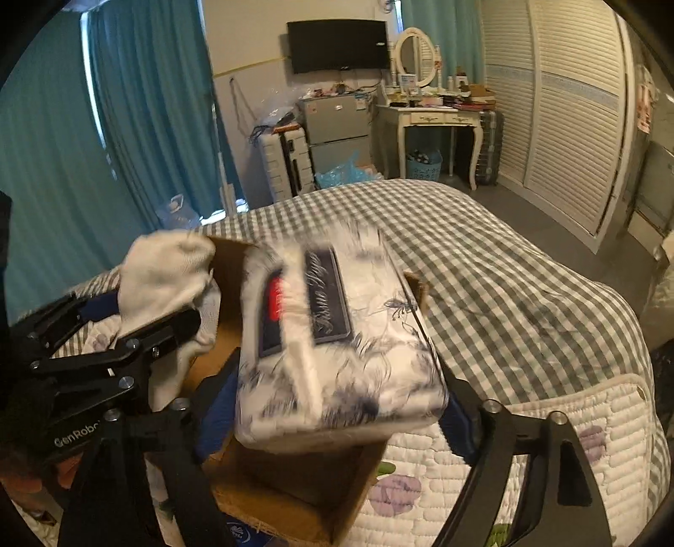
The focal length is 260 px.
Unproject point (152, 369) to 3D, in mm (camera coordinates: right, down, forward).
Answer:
(-108, 51, 119)

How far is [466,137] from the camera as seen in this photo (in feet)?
5.54

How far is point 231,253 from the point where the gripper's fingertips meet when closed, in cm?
15.6

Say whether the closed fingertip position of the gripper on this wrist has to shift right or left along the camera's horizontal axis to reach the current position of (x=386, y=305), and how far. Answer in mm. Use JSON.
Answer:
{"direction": "right", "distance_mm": 18}

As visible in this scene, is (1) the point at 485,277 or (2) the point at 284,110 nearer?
(1) the point at 485,277

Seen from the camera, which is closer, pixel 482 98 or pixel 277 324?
pixel 277 324

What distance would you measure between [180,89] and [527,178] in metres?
2.79

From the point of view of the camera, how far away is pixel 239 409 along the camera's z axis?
0.275 ft

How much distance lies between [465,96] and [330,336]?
214.6cm

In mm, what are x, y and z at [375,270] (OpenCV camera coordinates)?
(16, -5, 107)

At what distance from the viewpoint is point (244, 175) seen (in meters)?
1.78

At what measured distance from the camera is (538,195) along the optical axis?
1562mm

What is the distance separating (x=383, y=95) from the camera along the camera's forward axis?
1.48 metres

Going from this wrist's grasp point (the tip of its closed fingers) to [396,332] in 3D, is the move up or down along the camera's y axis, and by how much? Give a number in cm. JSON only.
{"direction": "up", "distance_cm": 1.9}

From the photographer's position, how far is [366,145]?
1549 millimetres

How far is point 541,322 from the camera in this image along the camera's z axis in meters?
0.20

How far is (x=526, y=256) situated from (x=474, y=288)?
92mm

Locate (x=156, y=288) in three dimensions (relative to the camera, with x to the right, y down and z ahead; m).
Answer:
(-0.106, 0.003, 0.127)

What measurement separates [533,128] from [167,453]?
2.40 metres

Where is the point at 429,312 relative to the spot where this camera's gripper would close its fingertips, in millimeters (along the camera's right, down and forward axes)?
(101, -3, 144)

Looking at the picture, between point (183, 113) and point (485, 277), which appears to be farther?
point (183, 113)

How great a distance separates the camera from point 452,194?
1.509 feet

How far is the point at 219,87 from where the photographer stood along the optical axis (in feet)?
4.22

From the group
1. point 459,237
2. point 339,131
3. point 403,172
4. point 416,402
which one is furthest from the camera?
point 403,172

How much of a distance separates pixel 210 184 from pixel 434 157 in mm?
1784

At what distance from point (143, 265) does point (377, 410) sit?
0.15 m

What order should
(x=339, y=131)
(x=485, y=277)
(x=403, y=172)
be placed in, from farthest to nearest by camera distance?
(x=403, y=172)
(x=339, y=131)
(x=485, y=277)
